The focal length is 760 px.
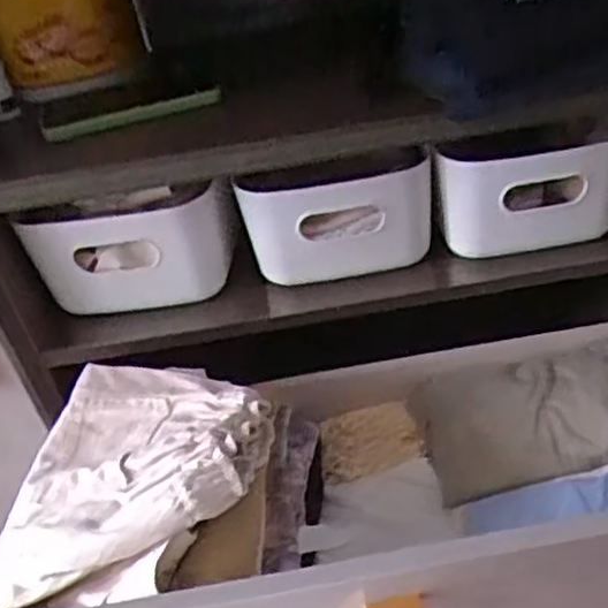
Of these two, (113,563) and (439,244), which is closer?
(113,563)

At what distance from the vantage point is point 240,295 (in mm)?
831

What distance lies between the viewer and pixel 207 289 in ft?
2.70

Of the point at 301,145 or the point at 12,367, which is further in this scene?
the point at 12,367

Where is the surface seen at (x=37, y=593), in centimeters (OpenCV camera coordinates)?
(-19.4, 21.2, 55.5)

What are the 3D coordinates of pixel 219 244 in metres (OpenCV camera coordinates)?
(-0.084, -0.058, 0.799)

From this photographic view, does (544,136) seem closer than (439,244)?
Yes

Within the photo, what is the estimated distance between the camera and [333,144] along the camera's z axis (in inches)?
26.17

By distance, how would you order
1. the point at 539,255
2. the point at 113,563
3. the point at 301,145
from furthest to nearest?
1. the point at 539,255
2. the point at 301,145
3. the point at 113,563

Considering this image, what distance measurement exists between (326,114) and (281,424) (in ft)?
1.01

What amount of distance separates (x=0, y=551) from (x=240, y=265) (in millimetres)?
365

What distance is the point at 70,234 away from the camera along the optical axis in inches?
30.41

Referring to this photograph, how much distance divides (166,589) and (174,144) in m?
0.43

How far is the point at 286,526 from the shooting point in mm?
653

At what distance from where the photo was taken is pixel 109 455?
0.69 metres

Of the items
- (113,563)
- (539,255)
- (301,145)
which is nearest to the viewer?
(113,563)

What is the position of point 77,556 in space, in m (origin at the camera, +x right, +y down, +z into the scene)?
(-0.164, 0.184, 0.553)

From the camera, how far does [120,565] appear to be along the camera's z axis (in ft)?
1.84

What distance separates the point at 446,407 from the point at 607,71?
1.140 feet

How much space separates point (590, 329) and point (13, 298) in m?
0.58

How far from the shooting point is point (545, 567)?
0.52 m

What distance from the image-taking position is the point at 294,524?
653 millimetres

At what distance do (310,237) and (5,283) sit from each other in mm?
293
